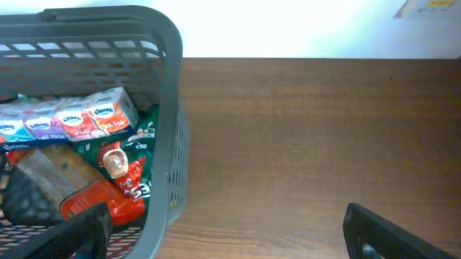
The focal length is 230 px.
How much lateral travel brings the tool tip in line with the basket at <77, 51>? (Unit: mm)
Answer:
Estimate: 221 mm to the left.
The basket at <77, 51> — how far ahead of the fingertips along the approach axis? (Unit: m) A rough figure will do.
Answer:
0.28 m forward.
